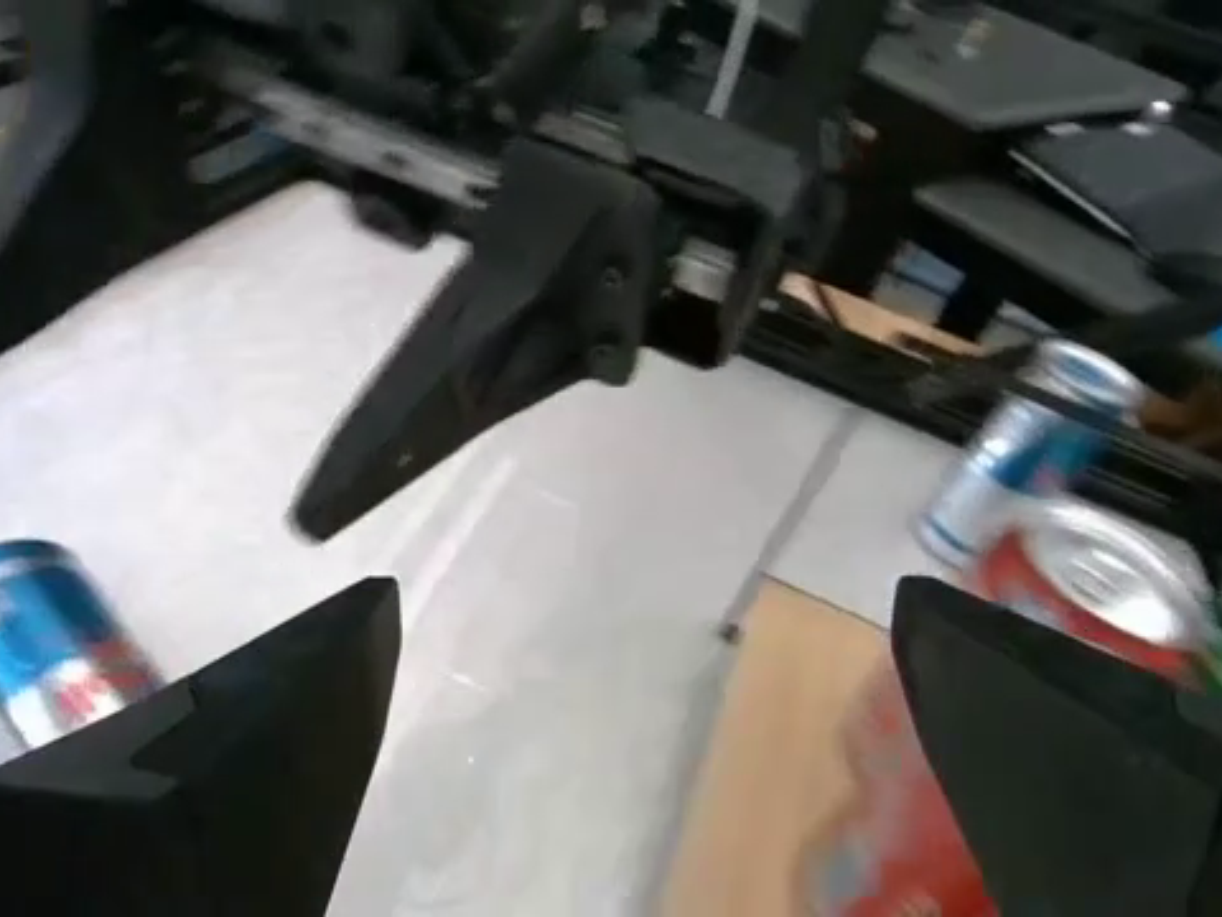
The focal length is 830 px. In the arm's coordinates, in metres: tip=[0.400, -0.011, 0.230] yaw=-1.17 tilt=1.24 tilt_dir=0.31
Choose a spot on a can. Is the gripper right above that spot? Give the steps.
Can: pixel (59, 671)
Spot straight below the gripper: below the picture
Error right in the picture: about -0.139 m
Error up in the picture: about 0.097 m
Picture right, in the arm's axes = (cos(yaw), sin(yaw)) = (cos(-1.17), sin(-1.17)) = (0.390, -0.921)
Picture up, in the arm's axes = (-sin(yaw), cos(yaw)) = (0.921, 0.390)
Move = error right * picture right + error up * picture up = -0.139 * (0.390, -0.921) + 0.097 * (0.921, 0.390) = (0.035, 0.166) m
Target = tip + move = (0.400, -0.011) + (0.035, 0.166) = (0.435, 0.155) m
Length of the move = sqrt(0.035^2 + 0.166^2) = 0.170 m
Lined up (within 0.02 m)? 0.170 >= 0.02, so no
